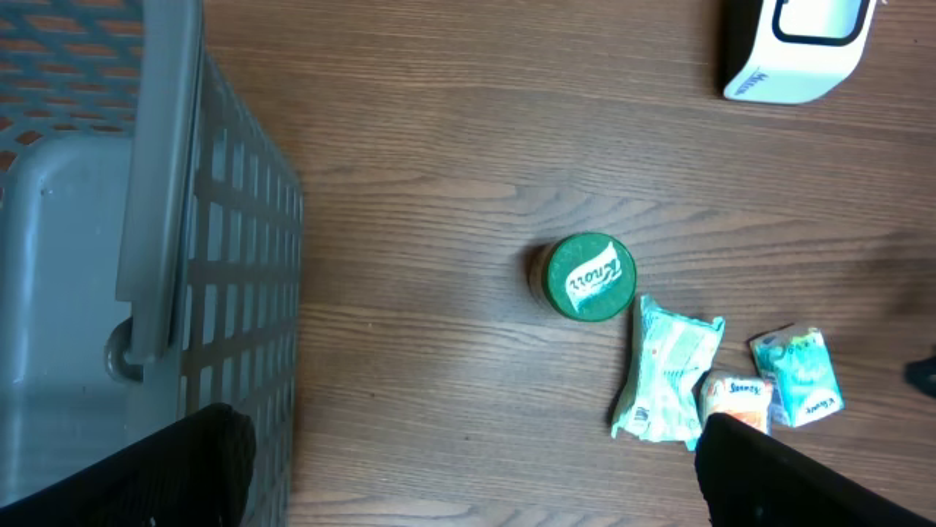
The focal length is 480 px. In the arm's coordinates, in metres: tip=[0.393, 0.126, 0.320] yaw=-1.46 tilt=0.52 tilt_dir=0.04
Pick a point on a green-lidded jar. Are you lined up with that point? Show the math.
Green-lidded jar: pixel (582, 273)
Spot straight below the gripper: (451, 326)
Gap right in the picture ≈ 0.090 m
Gap up in the picture ≈ 0.044 m
Picture right, in the arm's axes = (cos(yaw), sin(yaw)) = (cos(-1.46), sin(-1.46)) = (0.111, -0.994)
Picture up, in the arm's axes = (-sin(yaw), cos(yaw)) = (0.994, 0.111)
Move = gap right · picture right + gap up · picture up = 0.090 · (0.111, -0.994) + 0.044 · (0.994, 0.111) = (0.054, -0.085) m
Goal = tip + move = (0.393, 0.126) + (0.054, -0.085) = (0.447, 0.041) m
Distance to move = √(0.054² + (-0.085)²) = 0.101 m
Lined up (within 0.02 m)? 0.101 ≥ 0.02, so no
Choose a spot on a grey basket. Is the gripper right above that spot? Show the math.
Grey basket: pixel (151, 195)
Spot straight below the gripper: (451, 326)
Gap right in the picture ≈ -0.098 m
Gap up in the picture ≈ 0.057 m
Picture right, in the arm's axes = (cos(yaw), sin(yaw)) = (cos(-1.46), sin(-1.46)) = (0.111, -0.994)
Picture up, in the arm's axes = (-sin(yaw), cos(yaw)) = (0.994, 0.111)
Move = gap right · picture right + gap up · picture up = -0.098 · (0.111, -0.994) + 0.057 · (0.994, 0.111) = (0.046, 0.104) m
Goal = tip + move = (0.393, 0.126) + (0.046, 0.104) = (0.439, 0.230) m
Distance to move = √(0.046² + 0.104²) = 0.114 m
Lined up (within 0.02 m)? 0.114 ≥ 0.02, so no
